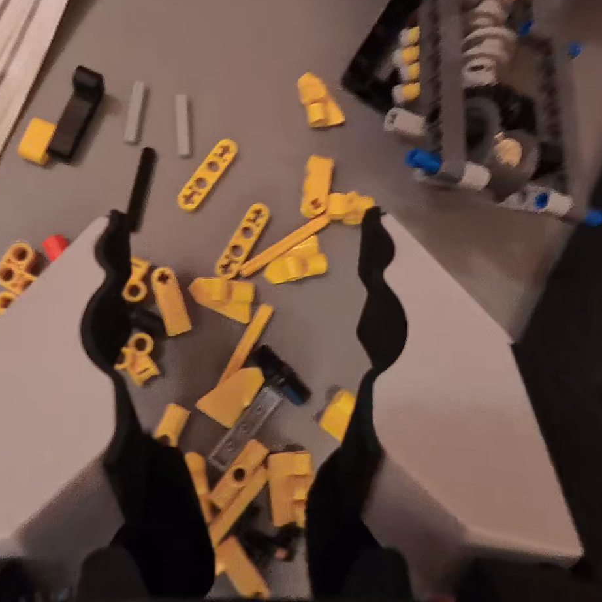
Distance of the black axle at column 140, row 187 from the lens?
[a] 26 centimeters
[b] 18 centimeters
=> [b] 18 centimeters
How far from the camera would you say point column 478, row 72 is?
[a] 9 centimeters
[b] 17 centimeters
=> [b] 17 centimeters
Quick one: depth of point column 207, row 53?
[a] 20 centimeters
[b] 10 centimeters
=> [a] 20 centimeters
